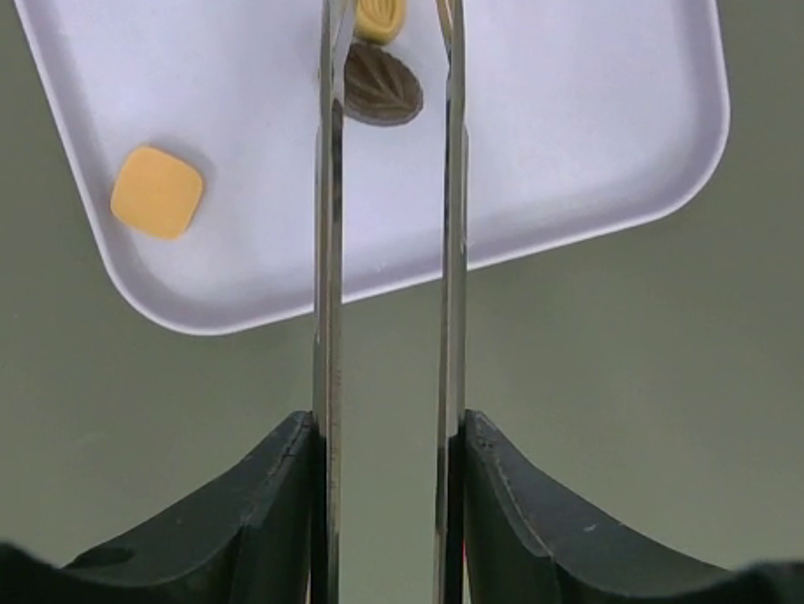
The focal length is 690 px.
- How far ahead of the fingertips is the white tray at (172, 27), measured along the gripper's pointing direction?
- 143 mm
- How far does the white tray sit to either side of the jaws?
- left: 72 mm
